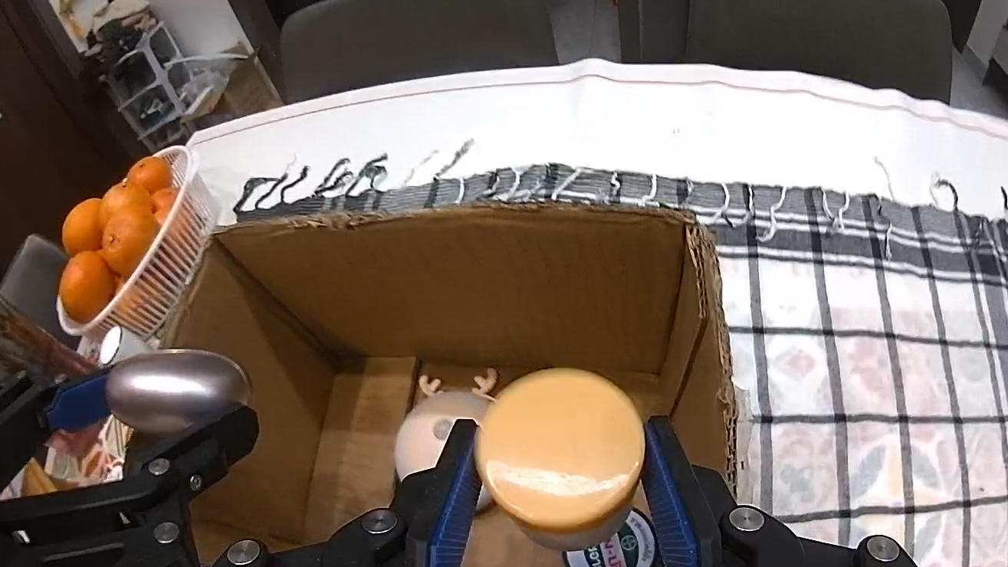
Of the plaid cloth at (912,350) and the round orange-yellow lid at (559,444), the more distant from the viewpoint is the plaid cloth.
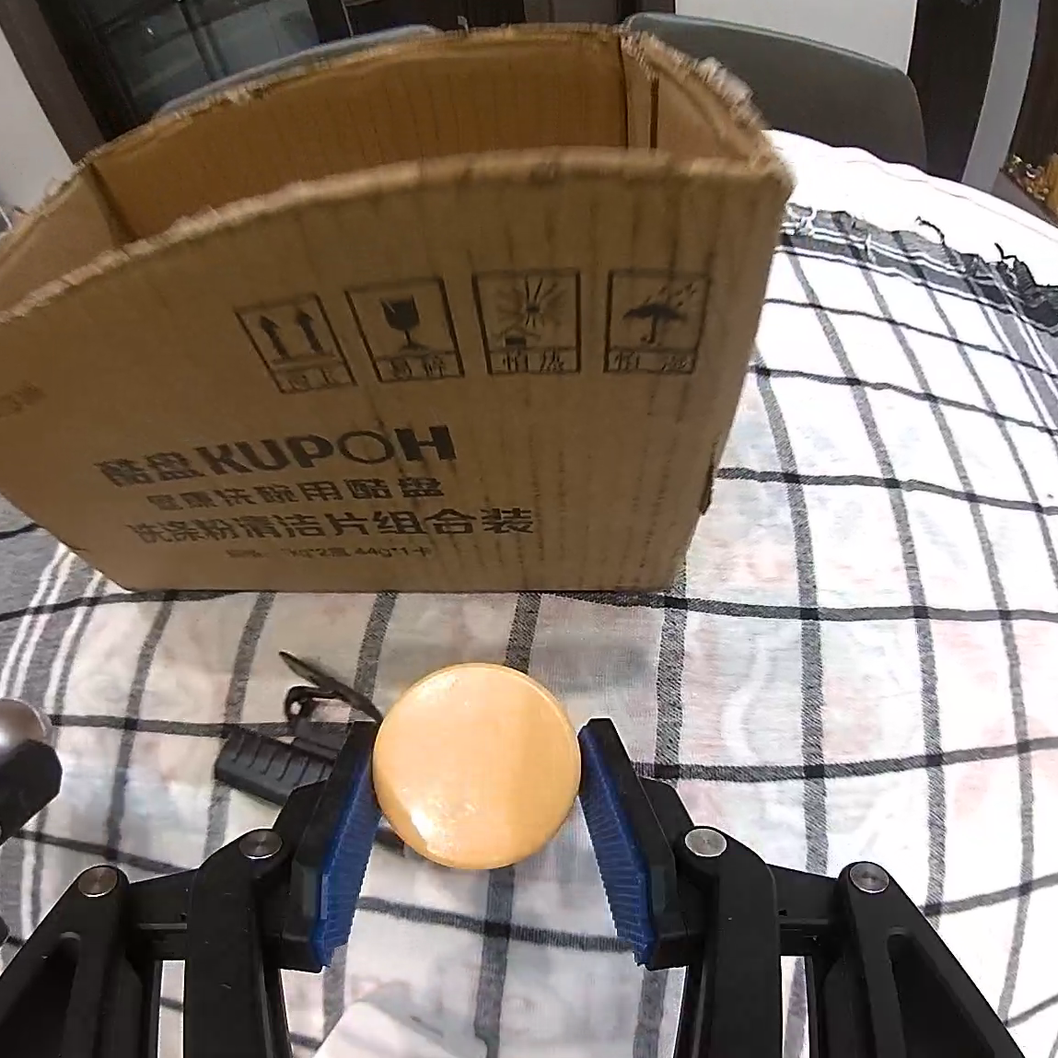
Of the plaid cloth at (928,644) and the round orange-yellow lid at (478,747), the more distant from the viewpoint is the plaid cloth.
